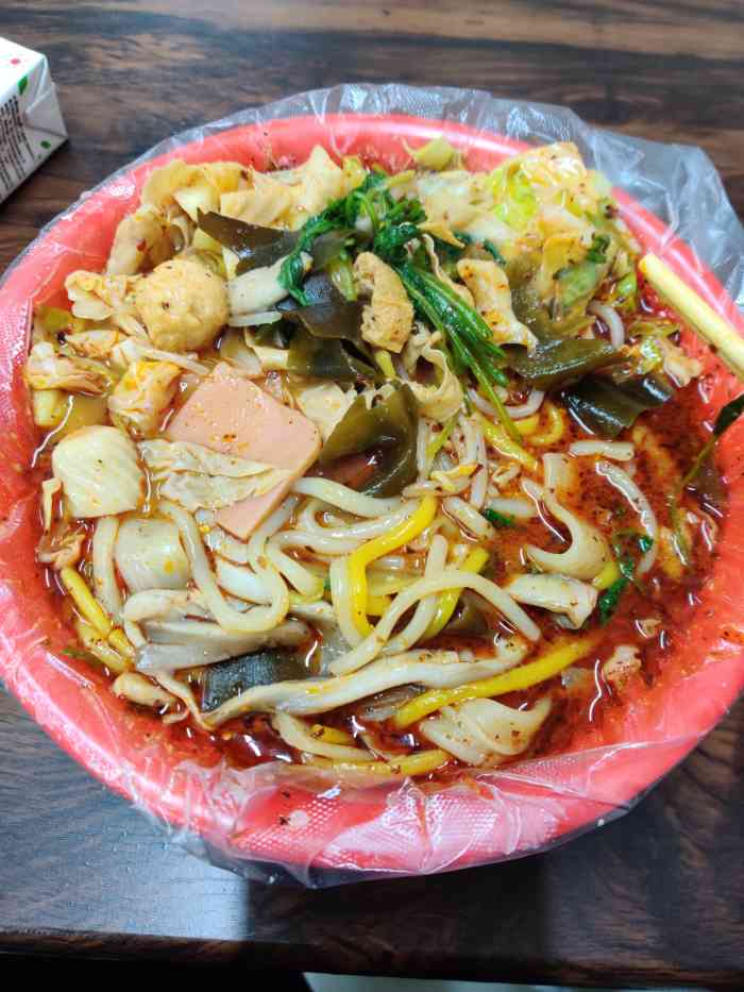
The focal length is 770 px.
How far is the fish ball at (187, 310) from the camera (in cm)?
24.4
